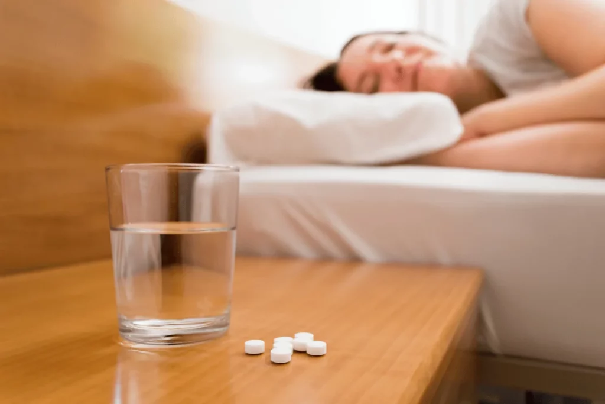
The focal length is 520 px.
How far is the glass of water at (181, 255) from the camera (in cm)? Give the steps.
Endpoints: (172, 164), (172, 345)
True size: about 12.9 cm
Size in pixels = 345 - 164 = 181 px
Distance = focal length * true size / size in pixels = 520 * 12.9 / 181 = 37.1 cm
